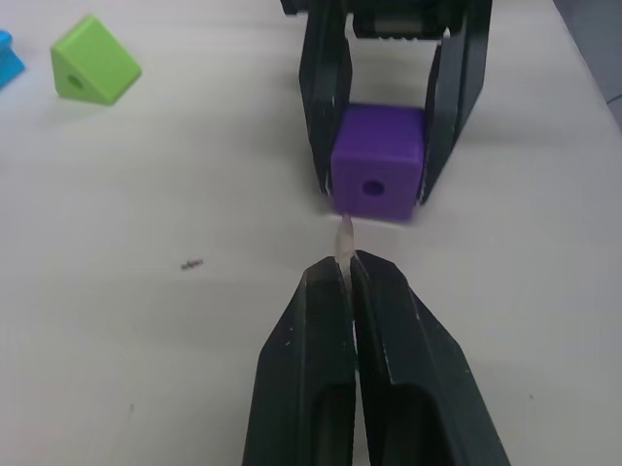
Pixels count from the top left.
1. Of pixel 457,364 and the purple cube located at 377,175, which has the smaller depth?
pixel 457,364
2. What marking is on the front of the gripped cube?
It has a small, dark round hole.
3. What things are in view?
Two black grippers, a few coloured blocks and a pale tabletop.
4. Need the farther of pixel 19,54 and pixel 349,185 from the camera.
pixel 19,54
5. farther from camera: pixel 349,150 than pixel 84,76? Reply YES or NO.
NO
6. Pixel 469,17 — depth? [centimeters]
about 12.1 centimetres
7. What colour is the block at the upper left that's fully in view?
It is bright green.
